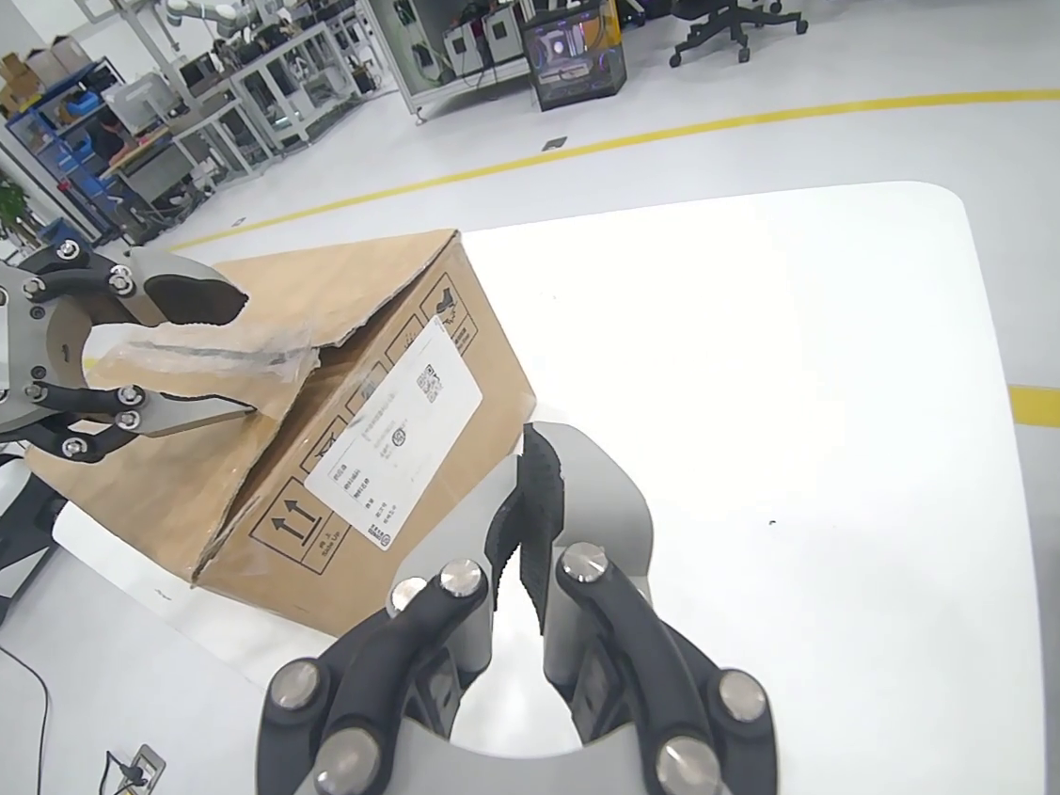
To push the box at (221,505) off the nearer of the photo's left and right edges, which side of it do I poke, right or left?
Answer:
Right.
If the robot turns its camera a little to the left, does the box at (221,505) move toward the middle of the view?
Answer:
Yes.
